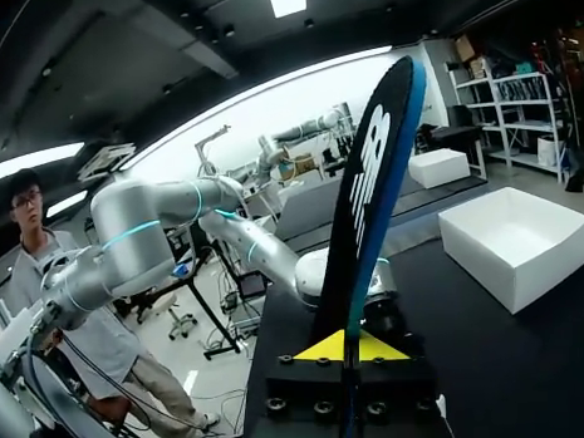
Quick one: depth of point (269, 224)?
=> 285 cm.
Quick one: depth of point (219, 195)?
=> 69 cm.
Quick one: depth of point (497, 215)?
=> 68 cm.
Quick one: depth of point (408, 39)?
=> 374 cm.
Quick one: depth of point (207, 262)?
=> 453 cm.
Quick one: depth of point (250, 29)?
=> 339 cm.
Point (489, 136) is how far from the camera?
=> 367 cm.
